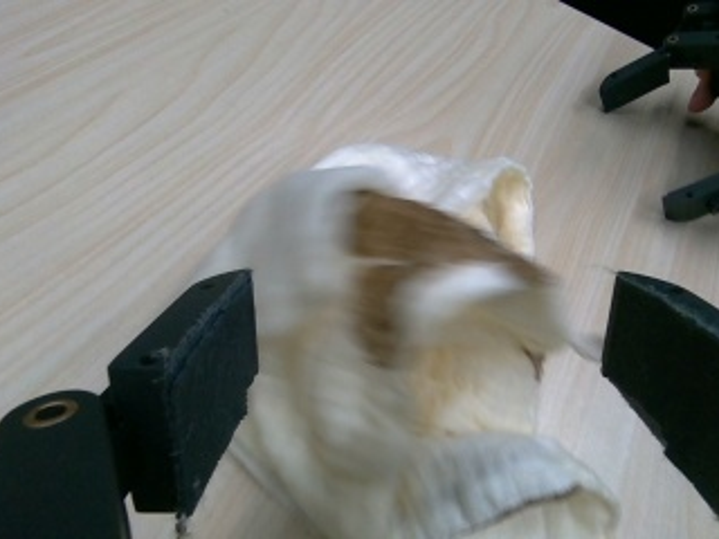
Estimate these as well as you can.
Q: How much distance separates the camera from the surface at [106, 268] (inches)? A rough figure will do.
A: 7
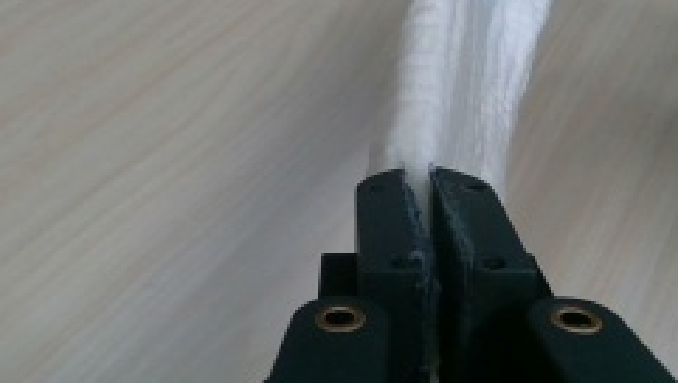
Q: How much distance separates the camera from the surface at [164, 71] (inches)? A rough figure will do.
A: 15
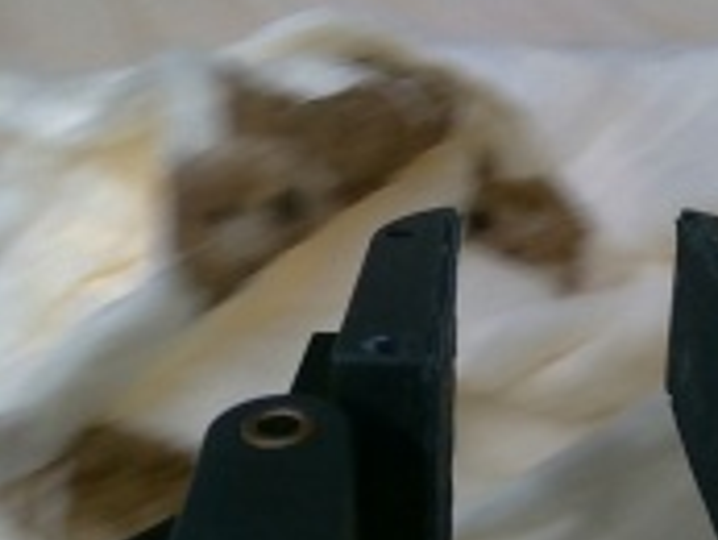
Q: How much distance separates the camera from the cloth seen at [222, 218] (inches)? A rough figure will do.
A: 7
